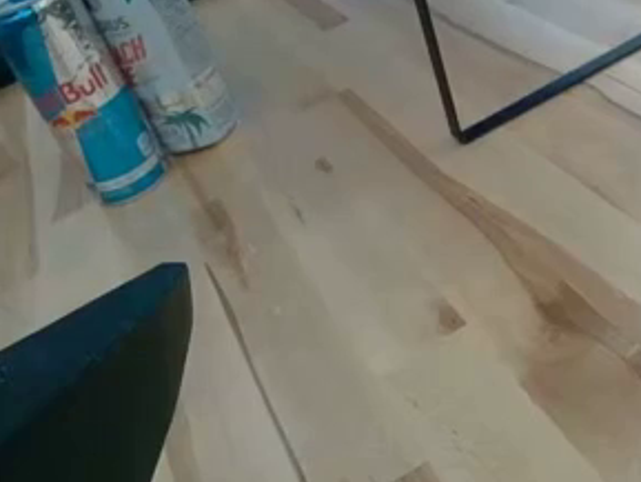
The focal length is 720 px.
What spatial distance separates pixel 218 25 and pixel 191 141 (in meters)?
0.204

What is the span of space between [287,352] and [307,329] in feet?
0.044

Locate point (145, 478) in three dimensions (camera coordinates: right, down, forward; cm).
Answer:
(-2.1, 2.9, 9.2)

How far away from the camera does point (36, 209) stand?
493 mm

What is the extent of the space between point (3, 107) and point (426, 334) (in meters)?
0.503

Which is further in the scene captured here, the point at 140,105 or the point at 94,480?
the point at 140,105

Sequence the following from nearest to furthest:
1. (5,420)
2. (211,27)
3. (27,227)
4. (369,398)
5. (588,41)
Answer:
1. (5,420)
2. (369,398)
3. (588,41)
4. (27,227)
5. (211,27)

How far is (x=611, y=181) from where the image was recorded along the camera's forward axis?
1.090 ft

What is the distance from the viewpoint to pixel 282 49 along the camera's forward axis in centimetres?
55.3

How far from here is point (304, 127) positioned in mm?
458

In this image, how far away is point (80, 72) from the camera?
1.381 ft

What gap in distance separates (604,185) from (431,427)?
0.481 ft

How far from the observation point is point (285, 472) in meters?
0.280

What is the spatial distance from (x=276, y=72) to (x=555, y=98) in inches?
8.66

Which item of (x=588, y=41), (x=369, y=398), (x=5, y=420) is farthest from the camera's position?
(x=588, y=41)

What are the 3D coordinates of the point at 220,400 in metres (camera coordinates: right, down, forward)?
(-0.042, 0.067, 0.317)

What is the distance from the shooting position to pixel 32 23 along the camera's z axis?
394 millimetres

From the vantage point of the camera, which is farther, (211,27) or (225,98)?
(211,27)

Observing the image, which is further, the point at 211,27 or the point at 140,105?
the point at 211,27

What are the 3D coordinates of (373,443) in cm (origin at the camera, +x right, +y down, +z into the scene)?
(2.0, 7.5, 27.5)

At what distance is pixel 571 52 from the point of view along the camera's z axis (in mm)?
424

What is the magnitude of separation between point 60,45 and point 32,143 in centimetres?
18.8

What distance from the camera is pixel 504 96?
1.348 feet
